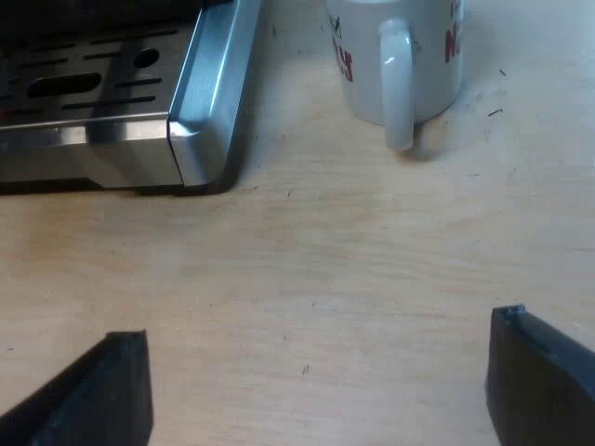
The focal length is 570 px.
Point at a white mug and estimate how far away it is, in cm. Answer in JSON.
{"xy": [395, 56], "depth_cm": 29.6}
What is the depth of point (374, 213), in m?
0.341
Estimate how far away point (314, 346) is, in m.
0.301
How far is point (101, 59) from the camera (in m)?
0.389
